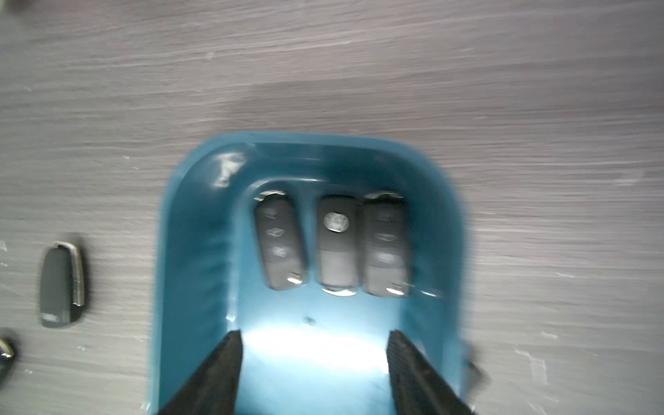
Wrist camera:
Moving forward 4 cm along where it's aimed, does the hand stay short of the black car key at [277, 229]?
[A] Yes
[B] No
A
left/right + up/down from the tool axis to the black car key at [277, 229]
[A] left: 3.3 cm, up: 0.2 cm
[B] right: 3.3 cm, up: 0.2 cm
A
